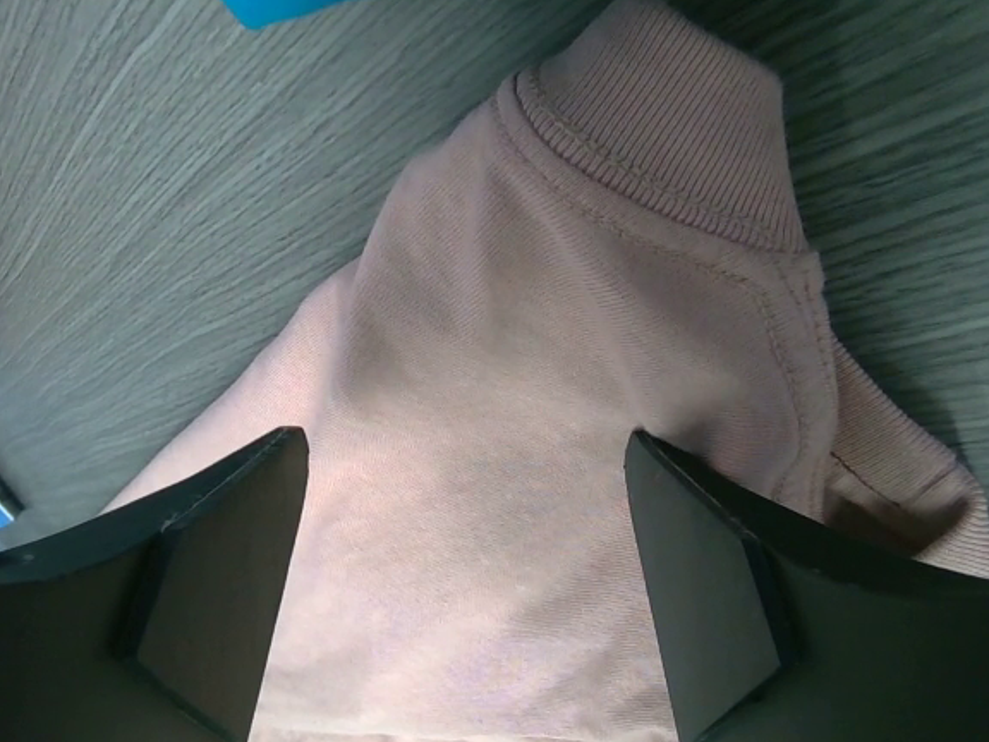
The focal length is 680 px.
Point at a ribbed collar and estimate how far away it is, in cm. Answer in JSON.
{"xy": [651, 105], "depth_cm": 10.1}
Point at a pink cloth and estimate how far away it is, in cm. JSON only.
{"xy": [594, 268], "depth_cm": 11.5}
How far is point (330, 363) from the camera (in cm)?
17.7
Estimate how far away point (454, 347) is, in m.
0.15
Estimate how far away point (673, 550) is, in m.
0.12
